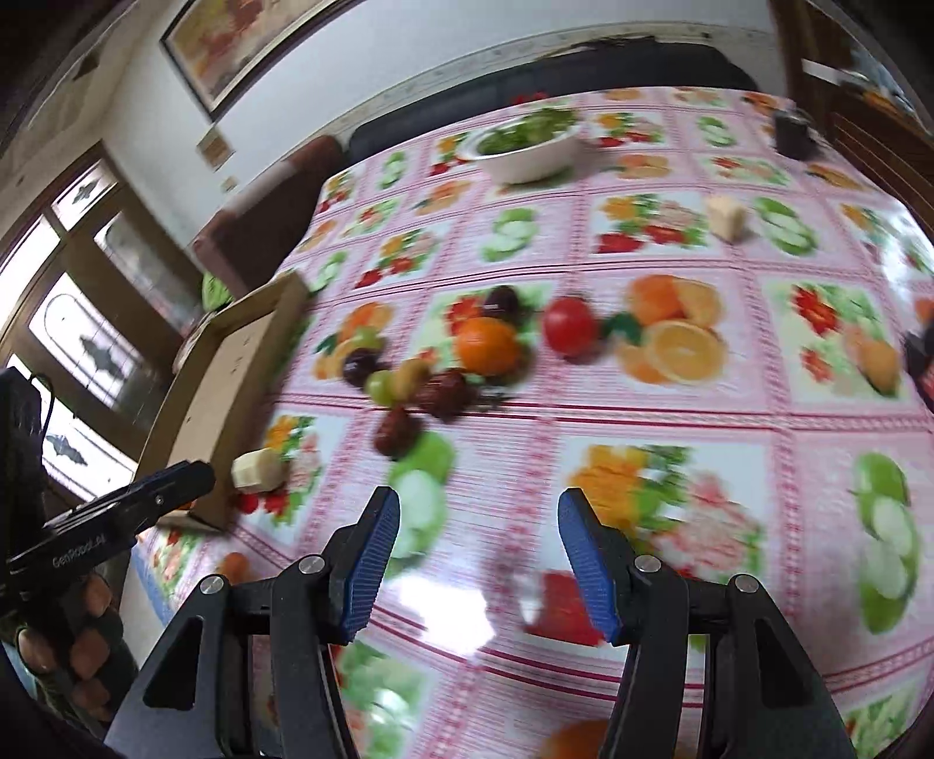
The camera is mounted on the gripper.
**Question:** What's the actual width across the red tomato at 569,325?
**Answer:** Close to 3.0 cm.

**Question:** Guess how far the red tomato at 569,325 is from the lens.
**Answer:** It's 18.1 cm away.

